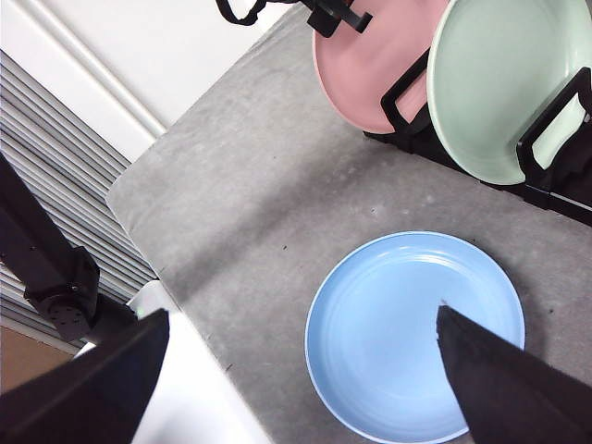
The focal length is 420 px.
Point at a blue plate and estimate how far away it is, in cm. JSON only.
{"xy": [398, 343], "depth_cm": 39.3}
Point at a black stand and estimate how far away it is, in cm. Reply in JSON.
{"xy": [55, 278], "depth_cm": 46.7}
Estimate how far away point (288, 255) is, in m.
0.529
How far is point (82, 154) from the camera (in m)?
1.450
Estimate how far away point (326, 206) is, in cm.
54.6
